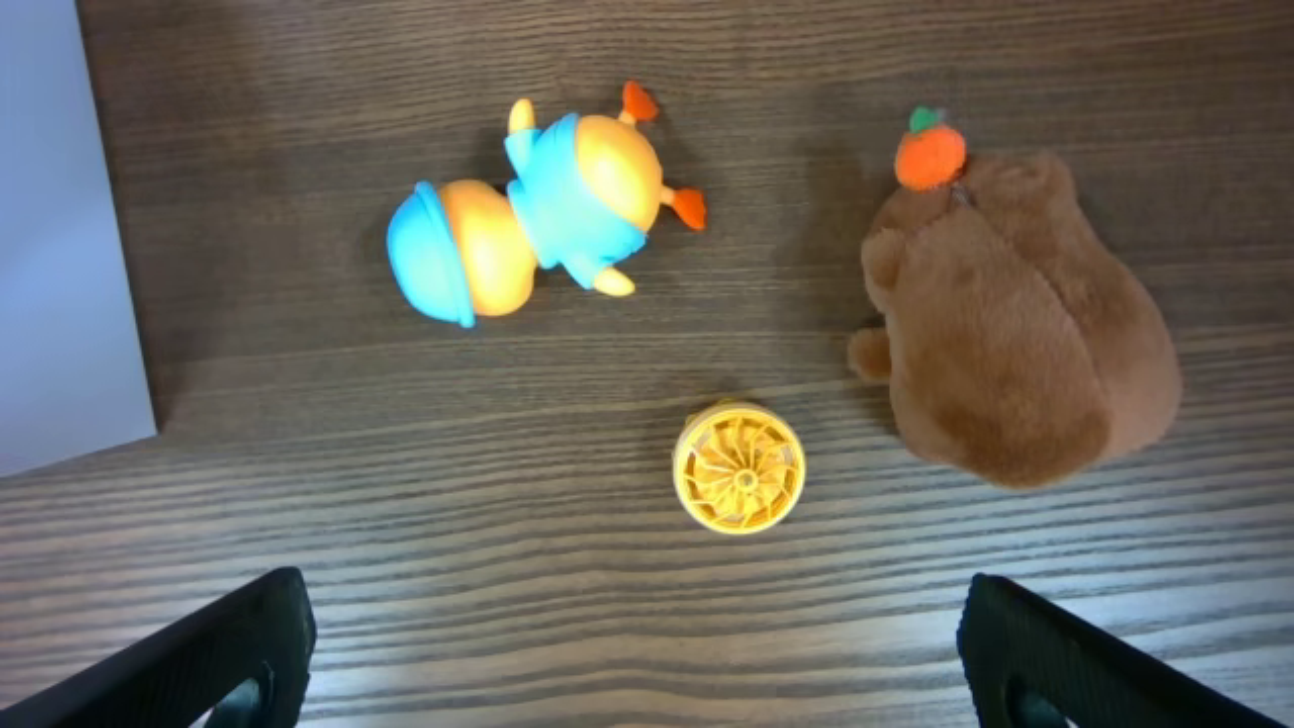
If a scanner read this picture from top to bottom, which of the blue-and-orange duck toy or the brown plush would get scanned last?
[a] the brown plush
[b] the blue-and-orange duck toy
a
In a mirrored copy of this image, which would be further right, the yellow disc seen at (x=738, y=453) or the blue-and-orange duck toy?
[a] the yellow disc
[b] the blue-and-orange duck toy
b
Shifting the blue-and-orange duck toy which way, left or right in the camera view, would widen the horizontal gap between it and the brown plush?
[a] left
[b] right
a
Would the brown plush survive a crop that discards the left half of the image?
[a] no
[b] yes
b
